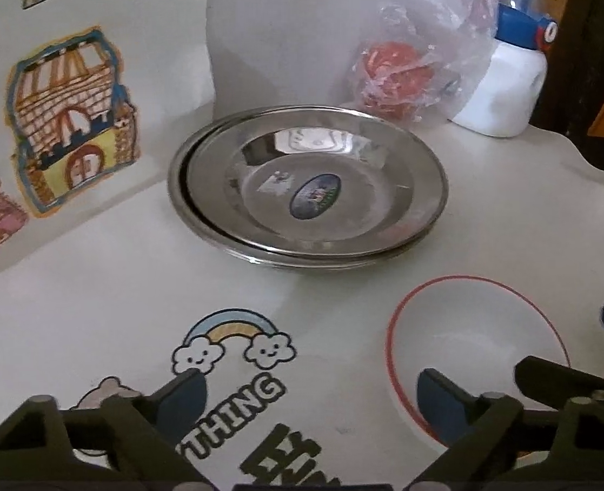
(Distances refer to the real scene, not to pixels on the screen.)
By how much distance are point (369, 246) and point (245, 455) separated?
4.54 inches

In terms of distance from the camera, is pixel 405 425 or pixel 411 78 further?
pixel 411 78

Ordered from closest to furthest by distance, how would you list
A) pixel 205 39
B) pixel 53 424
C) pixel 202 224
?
pixel 53 424 → pixel 202 224 → pixel 205 39

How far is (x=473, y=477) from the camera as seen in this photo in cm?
6.0

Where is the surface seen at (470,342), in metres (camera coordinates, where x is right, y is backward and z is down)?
(0.090, -0.199, 0.051)

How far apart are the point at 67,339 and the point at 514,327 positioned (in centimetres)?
22.9

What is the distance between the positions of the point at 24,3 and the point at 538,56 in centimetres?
40.1

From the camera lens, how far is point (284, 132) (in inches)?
11.16

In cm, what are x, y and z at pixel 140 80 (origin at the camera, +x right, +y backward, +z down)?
(-10.1, -22.4, -10.5)

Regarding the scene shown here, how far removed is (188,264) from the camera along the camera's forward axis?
224 millimetres

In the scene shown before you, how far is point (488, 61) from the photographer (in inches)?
12.00

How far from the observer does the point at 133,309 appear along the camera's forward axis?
0.653 feet

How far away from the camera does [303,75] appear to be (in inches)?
12.96

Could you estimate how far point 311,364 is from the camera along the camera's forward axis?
186mm

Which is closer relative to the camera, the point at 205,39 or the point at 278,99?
the point at 205,39

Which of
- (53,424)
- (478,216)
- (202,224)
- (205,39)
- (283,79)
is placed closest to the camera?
(53,424)

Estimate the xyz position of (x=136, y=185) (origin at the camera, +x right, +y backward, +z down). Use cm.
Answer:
(-11.3, -25.9, -4.2)

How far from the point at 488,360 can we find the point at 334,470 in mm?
100

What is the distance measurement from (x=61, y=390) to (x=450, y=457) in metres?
0.18

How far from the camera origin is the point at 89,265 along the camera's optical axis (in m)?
0.22

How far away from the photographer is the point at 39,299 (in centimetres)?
19.6

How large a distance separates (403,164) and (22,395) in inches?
10.49

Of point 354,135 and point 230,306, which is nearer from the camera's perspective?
point 230,306
